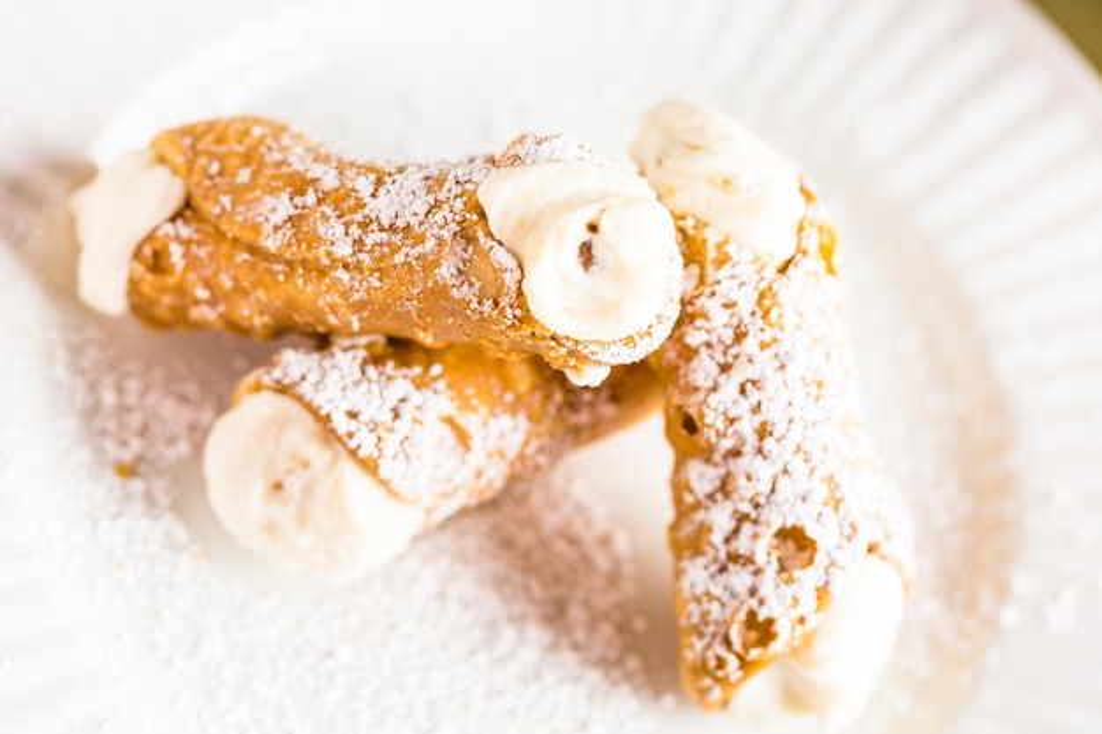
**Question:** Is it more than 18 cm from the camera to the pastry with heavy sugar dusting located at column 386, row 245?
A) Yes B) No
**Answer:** A

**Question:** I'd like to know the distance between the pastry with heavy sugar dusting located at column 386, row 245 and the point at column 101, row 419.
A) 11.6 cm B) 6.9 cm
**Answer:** B

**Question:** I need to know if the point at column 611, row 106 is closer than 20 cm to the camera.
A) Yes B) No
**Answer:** B

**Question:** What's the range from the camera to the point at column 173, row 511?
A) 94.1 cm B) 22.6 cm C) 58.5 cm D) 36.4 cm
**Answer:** D

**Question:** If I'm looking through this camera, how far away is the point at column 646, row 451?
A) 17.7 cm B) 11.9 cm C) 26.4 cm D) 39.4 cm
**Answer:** D

